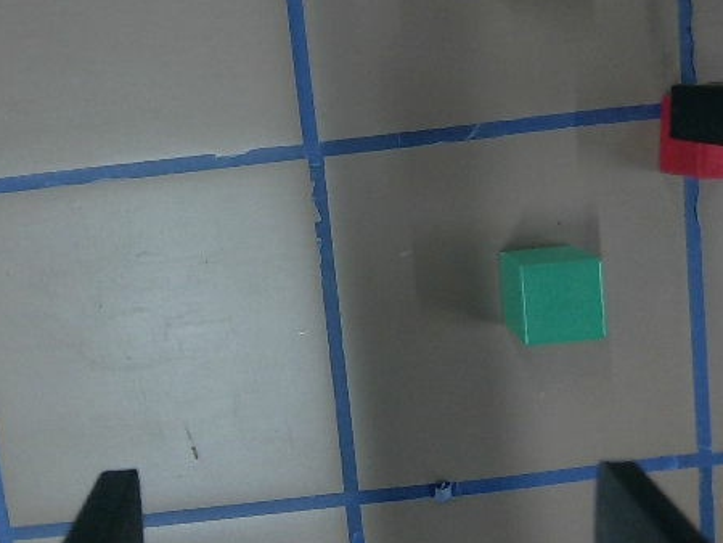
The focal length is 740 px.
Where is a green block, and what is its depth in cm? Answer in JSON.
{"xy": [551, 285], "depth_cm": 44.0}
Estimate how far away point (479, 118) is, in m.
0.475
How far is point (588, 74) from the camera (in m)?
0.471
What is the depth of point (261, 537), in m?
0.513
